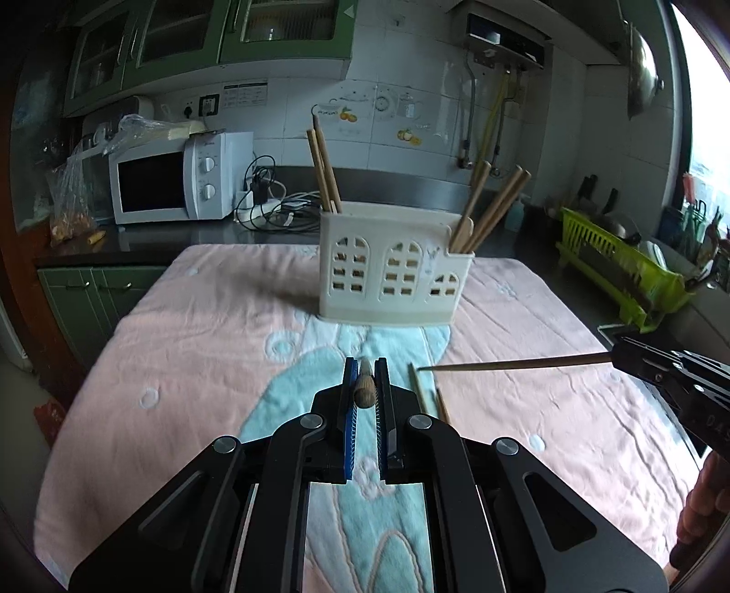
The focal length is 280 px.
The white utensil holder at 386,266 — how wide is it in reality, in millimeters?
187 mm

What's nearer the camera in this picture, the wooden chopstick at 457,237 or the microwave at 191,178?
The wooden chopstick

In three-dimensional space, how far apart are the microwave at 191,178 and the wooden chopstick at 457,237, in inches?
26.8 in

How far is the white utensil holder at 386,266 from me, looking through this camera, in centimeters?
32.7 cm

